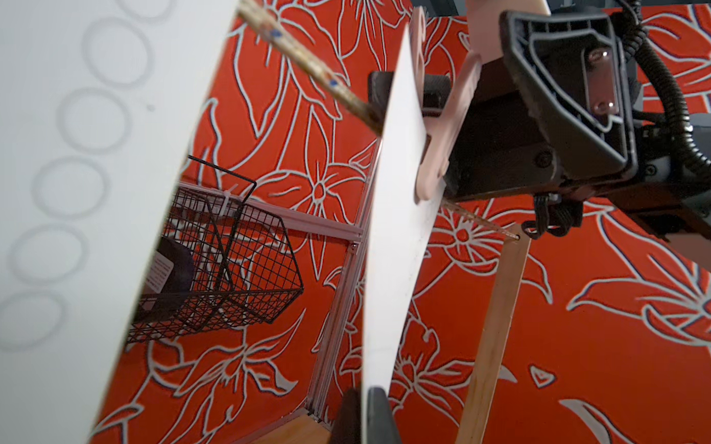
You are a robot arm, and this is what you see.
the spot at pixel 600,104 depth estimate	5.9 inches
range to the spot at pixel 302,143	24.6 inches
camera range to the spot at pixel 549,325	25.0 inches
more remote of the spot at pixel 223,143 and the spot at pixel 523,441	The spot at pixel 523,441
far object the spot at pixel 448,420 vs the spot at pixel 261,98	The spot at pixel 448,420
